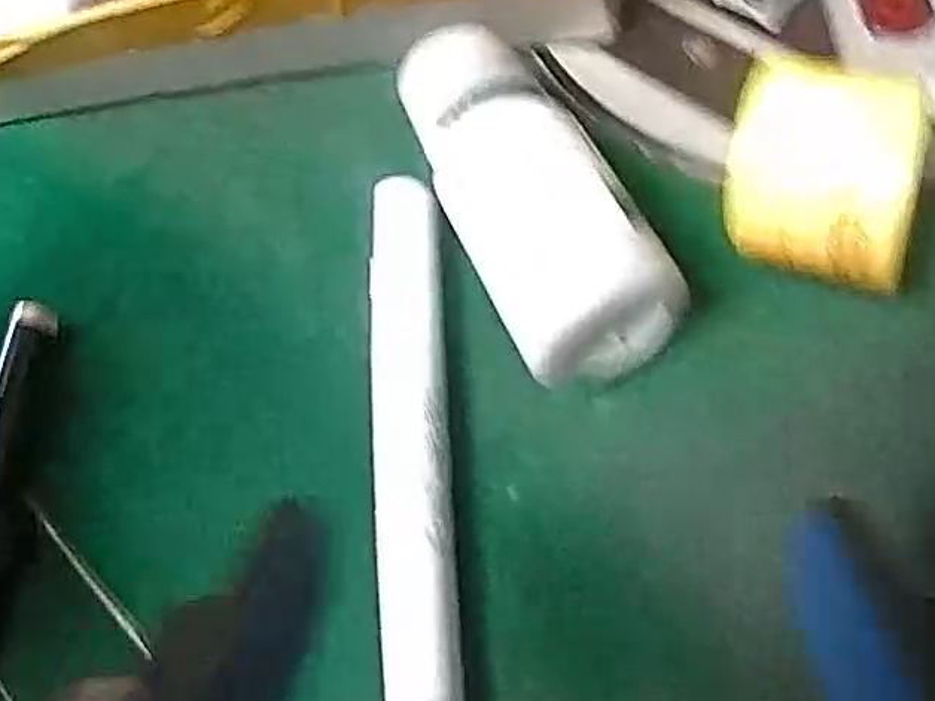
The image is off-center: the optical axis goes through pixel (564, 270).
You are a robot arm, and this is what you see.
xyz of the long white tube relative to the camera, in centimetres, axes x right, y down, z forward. [-2.7, 5.1, 16.9]
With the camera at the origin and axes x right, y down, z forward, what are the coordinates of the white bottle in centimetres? [-0.3, -1.1, 17.0]
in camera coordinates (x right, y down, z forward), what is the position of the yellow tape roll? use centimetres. [4.7, -1.7, 15.7]
